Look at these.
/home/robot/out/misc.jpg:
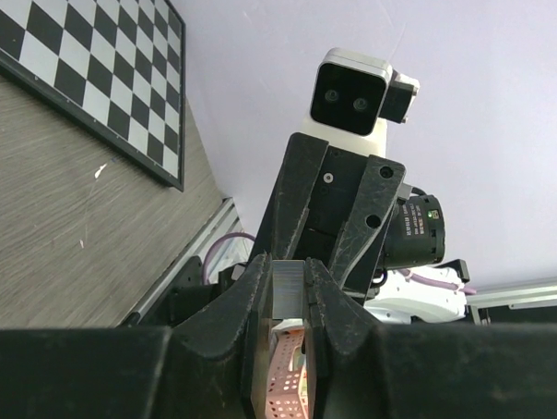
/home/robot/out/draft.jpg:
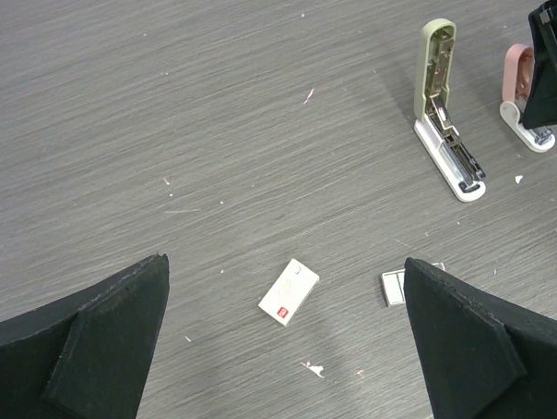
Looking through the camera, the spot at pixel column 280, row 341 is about 36cm away.
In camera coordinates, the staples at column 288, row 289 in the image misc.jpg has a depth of 15cm.
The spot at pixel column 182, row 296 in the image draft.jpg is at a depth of 39cm.
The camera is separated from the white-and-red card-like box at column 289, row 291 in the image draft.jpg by 36cm.
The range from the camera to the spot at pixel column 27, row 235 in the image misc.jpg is 34cm.
